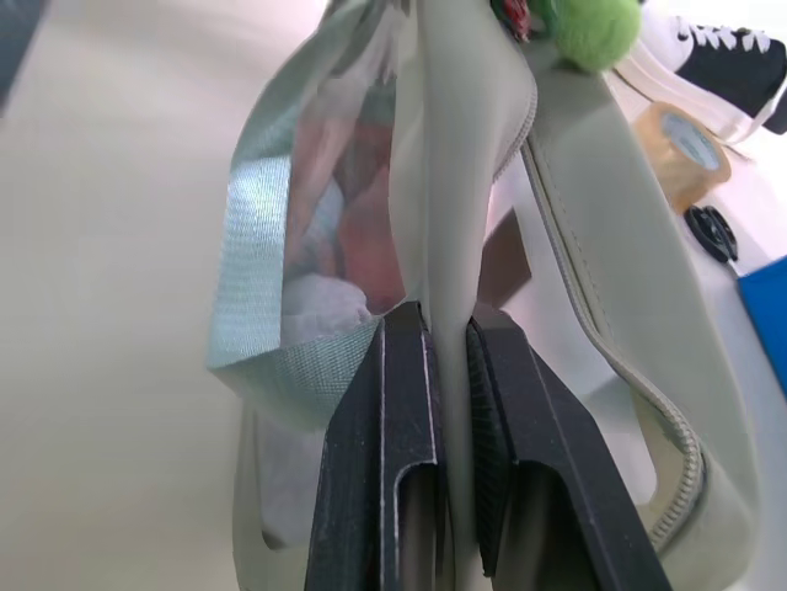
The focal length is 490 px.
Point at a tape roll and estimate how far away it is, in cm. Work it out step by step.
Position in the image: (690, 163)
Opposite edges: (652, 103), (706, 193)
Size in the image = sqrt((706 - 652)**2 + (193 - 103)**2) = 105 px
Actual size ~ 10.1 cm
Distance from the camera = focal length * actual size / size in the image = 490 * 10.1 / 105 = 47.1 cm
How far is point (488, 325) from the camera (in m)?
0.08
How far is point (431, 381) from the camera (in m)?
0.07
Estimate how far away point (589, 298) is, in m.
0.11
